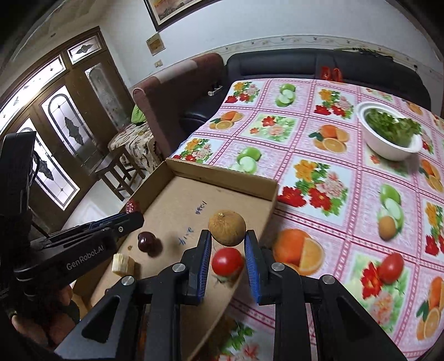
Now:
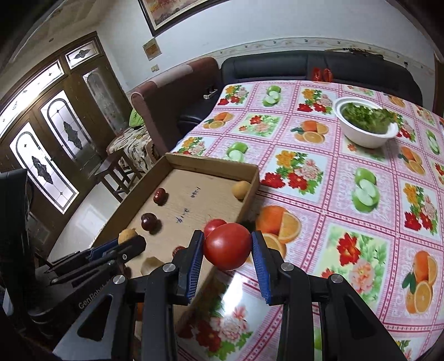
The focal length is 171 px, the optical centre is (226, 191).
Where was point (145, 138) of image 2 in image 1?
[147, 135]
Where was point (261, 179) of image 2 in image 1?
[278, 195]
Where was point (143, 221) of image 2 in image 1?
[140, 241]
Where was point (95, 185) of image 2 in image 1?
[96, 181]
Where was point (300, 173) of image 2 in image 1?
[323, 190]
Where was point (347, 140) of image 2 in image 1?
[370, 150]
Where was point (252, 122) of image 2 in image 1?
[264, 124]
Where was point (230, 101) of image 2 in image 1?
[239, 99]
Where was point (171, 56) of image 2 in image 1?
[175, 51]
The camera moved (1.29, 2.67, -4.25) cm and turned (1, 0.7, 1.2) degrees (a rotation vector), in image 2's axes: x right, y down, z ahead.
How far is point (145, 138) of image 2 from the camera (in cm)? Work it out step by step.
In image 1: (147, 135)
Lens distortion: too large to triangulate
Depth: about 162.4 cm
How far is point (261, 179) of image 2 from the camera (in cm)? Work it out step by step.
In image 1: (278, 195)
Lens distortion: small
Corrected for the turn = (278, 195) rotated by (-1, -0.7, -1.2) degrees = (276, 197)
Shift in y = 197 - 179 = 18 px
Pixels from centre = 197 - 191 = 6 px
Depth = (focal length * move down - pixels from centre * move ahead) / shift = (171 * 2.67 - 6 * (-4.25)) / 18 = (456.57 - (-25.5)) / 18 = 482.07 / 18 = 26.8 cm
